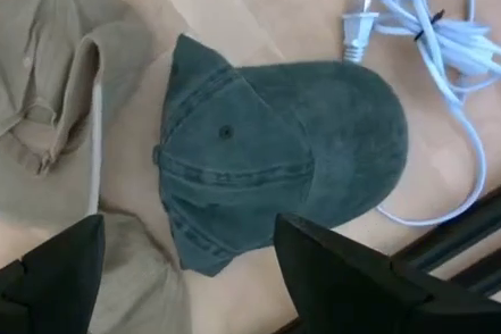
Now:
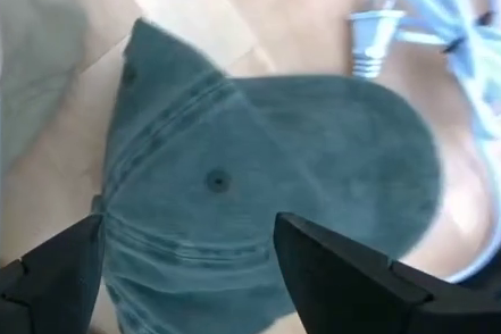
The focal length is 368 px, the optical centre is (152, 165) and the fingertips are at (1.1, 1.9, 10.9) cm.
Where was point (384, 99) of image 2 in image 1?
[363, 78]
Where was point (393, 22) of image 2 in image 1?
[371, 19]
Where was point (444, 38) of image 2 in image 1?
[412, 29]
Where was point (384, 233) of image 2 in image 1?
[360, 175]
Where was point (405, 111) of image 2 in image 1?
[379, 87]
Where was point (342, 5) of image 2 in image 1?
[336, 8]
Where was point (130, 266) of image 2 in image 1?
[174, 186]
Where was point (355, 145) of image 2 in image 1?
[337, 112]
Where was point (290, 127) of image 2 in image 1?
[288, 99]
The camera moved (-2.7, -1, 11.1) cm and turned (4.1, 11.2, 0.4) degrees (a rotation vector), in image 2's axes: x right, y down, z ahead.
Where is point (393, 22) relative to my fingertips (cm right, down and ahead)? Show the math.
Same point in image 1: (371, 19)
Lens distortion: small
Without the rotation = (371, 19) rotated by (-4.1, -11.2, -0.4) degrees = (278, 59)
Disparity in x = 278 − 393 = -115 px
Pixels from centre = 278 − 152 = 126 px
Depth = (focal length × move right − pixels from centre × move ahead) ÷ disparity = (368 × (-2.7) − 126 × 11.1) ÷ (-115) = (-993.6 − 1398.6) ÷ (-115) = -2392.2 ÷ (-115) = 20.8 cm
Right of the camera ≈ 13.8 cm
Down from the camera ≈ -8.2 cm
Offset = (right, down, depth) − fingertips = (13.8, -8.2, 20.8) − (1.1, 1.9, 10.9) = (12.7, -10.1, 9.9) cm
Is that point where the fingertips would close? no
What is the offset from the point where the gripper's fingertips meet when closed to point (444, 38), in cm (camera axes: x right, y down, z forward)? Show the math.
Same point in image 1: (412, 29)
Lens distortion: small
Without the rotation = (412, 29) rotated by (-4.1, -11.2, -0.4) degrees = (311, 69)
Disparity in x = 311 − 444 = -133 px
Pixels from centre = 311 − 152 = 159 px
Depth = (focal length × move right − pixels from centre × move ahead) ÷ disparity = (368 × (-2.7) − 159 × 11.1) ÷ (-133) = (-993.6 − 1764.9) ÷ (-133) = -2758.5 ÷ (-133) = 20.7 cm
Right of the camera ≈ 16.7 cm
Down from the camera ≈ -7.3 cm
Offset = (right, down, depth) − fingertips = (16.7, -7.3, 20.7) − (1.1, 1.9, 10.9) = (15.6, -9.2, 9.8) cm
Is that point where the fingertips would close? no
